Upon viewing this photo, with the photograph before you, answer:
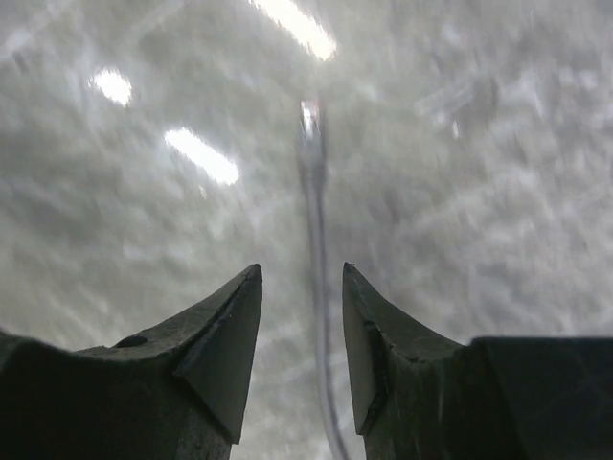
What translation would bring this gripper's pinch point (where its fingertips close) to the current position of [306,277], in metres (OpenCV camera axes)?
(0.001, 0.009, 0.063)

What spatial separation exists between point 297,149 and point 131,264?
11.4 cm

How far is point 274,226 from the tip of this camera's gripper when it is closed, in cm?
6.0

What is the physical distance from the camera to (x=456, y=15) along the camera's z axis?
17.3 centimetres

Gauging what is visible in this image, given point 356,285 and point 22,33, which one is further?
point 22,33

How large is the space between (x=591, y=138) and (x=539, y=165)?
27 millimetres

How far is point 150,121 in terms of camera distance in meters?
0.189

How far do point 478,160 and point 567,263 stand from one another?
0.080 metres

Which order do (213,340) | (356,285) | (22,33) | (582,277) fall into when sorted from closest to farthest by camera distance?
(213,340), (356,285), (22,33), (582,277)

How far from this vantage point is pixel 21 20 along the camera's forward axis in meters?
0.177

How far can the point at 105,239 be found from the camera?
0.208m

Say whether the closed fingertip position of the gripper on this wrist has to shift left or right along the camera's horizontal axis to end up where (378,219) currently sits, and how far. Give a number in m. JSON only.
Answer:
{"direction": "right", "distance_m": 0.040}

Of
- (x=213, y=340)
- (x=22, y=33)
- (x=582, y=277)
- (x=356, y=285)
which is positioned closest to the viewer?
(x=213, y=340)

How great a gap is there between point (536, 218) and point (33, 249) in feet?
0.914

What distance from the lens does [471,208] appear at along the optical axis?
0.655 feet

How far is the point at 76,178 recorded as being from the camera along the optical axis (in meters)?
0.198

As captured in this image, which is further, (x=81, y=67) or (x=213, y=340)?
(x=81, y=67)

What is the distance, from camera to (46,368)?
3.6 cm

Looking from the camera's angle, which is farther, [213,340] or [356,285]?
[356,285]

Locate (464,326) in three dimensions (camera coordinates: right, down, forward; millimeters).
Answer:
(88, 58, 220)

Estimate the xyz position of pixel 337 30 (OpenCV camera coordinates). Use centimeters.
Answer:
(1.1, -9.3, 17.6)

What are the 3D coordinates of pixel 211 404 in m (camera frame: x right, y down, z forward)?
(-0.022, 0.037, 0.079)

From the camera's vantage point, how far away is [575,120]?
7.32 inches

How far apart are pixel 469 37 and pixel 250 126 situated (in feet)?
0.370

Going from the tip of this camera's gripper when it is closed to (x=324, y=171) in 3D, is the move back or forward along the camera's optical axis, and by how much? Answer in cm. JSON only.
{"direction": "forward", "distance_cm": 4.6}

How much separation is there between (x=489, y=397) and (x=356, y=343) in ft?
0.210

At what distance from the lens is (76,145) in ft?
0.633
